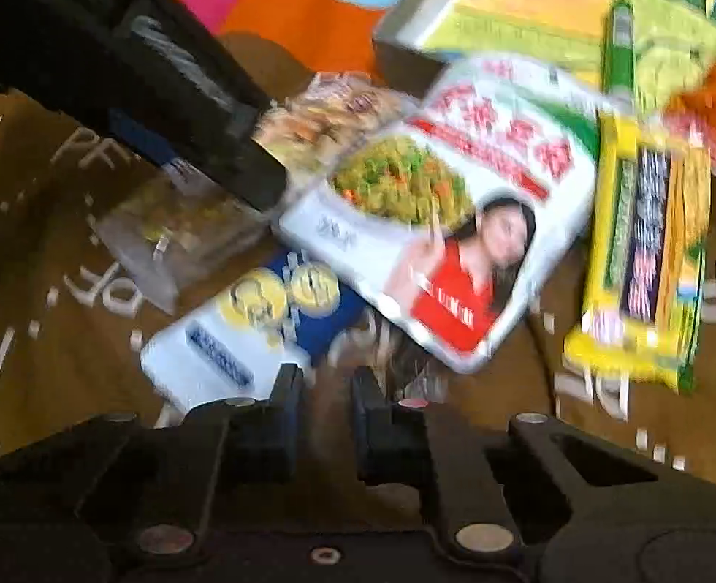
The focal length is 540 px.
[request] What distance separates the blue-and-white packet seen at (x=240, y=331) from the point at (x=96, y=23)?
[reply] approximately 0.107 m
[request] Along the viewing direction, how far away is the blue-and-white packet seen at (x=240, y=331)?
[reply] approximately 0.170 m
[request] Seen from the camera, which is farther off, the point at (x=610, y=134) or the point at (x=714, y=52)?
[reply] the point at (x=714, y=52)
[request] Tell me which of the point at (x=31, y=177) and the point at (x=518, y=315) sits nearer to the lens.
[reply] the point at (x=518, y=315)
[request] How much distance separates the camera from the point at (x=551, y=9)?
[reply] approximately 0.314 m
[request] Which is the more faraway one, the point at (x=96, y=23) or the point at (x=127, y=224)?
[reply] the point at (x=127, y=224)
